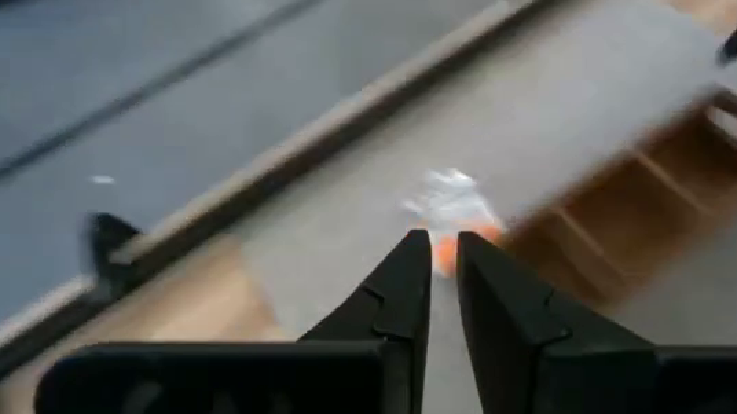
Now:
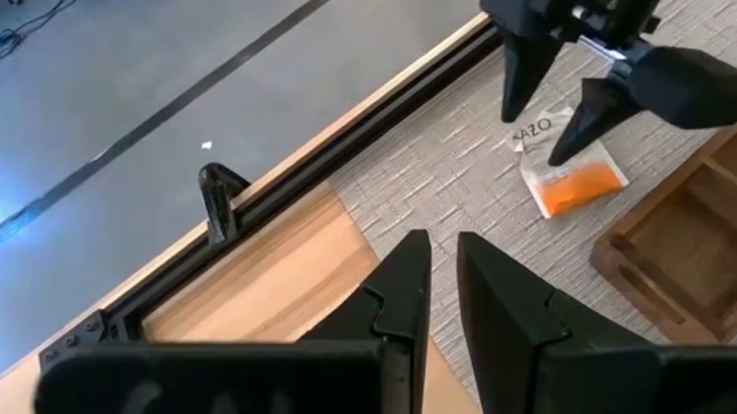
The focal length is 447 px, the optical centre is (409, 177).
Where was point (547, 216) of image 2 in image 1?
[445, 276]
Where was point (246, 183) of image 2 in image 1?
[136, 232]
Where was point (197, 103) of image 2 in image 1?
[96, 134]
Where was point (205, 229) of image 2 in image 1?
[79, 285]
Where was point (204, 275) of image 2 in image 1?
[75, 338]
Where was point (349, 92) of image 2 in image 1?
[268, 132]
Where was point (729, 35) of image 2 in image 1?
[606, 112]
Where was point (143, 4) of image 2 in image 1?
[41, 23]
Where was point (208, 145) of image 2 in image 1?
[105, 179]
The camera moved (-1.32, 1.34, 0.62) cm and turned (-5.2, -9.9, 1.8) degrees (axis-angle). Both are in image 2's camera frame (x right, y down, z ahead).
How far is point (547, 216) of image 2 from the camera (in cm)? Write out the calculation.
In image 1: (445, 276)
Lens distortion: small
Without the rotation = (445, 276) rotated by (5.2, 9.9, -1.8) degrees = (526, 234)
Parallax in x = 526 − 547 = -21 px
Pixels from centre = 526 − 409 = 117 px
Depth = (focal length × move right − pixels from centre × move ahead) / parallax = (447 × (-1.32) − 117 × 0.62) / (-21) = (-590.04 − 72.54) / (-21) = -662.58 / (-21) = 31.6 cm
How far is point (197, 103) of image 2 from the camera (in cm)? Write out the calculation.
In image 1: (96, 134)
Lens distortion: small
Without the rotation = (96, 134) rotated by (5.2, 9.9, -1.8) degrees = (195, 107)
Parallax in y = 107 − 103 = 4 px, too small to triangulate
Depth by eye ≈ 174.1 cm
